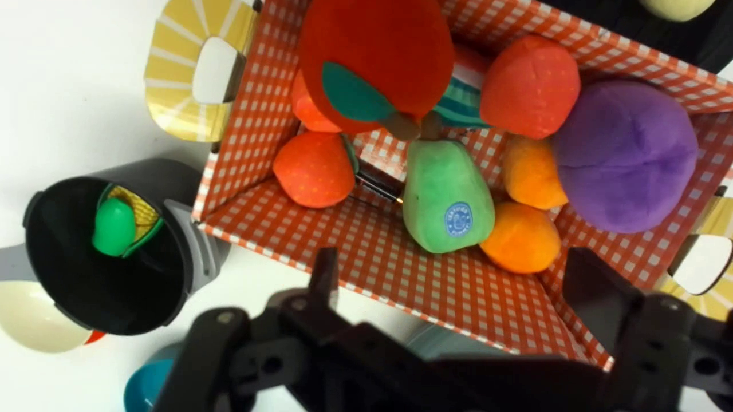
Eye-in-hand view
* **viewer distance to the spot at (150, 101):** 212mm.
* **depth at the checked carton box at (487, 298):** 282mm.
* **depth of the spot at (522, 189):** 287mm.
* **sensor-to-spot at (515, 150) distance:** 291mm.
